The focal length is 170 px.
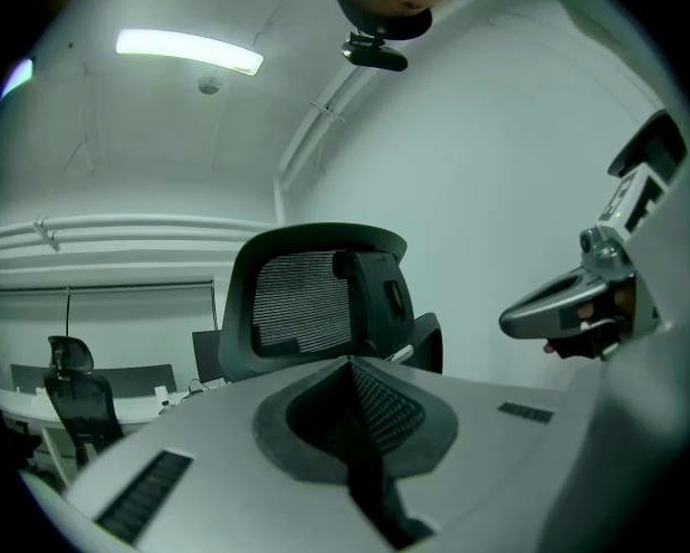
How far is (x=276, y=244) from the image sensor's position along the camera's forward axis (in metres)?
0.17

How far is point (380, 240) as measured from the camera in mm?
213

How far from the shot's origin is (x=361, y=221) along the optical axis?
4.820 ft

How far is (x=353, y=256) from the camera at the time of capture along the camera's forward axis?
189mm

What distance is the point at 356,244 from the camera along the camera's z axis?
0.20 m

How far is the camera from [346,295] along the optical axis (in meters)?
0.20
